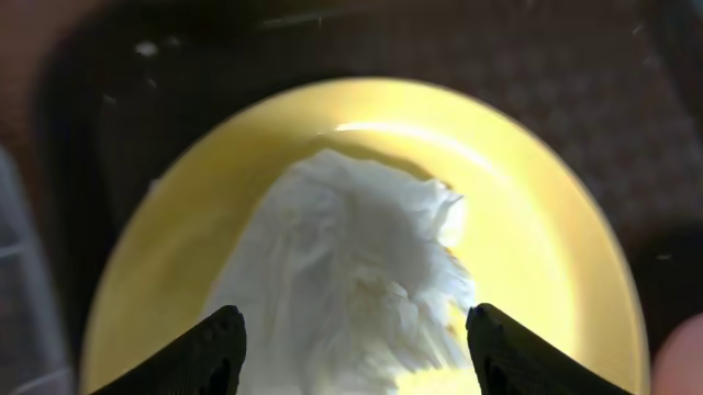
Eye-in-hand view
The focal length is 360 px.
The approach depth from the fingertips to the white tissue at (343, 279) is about 34 mm.
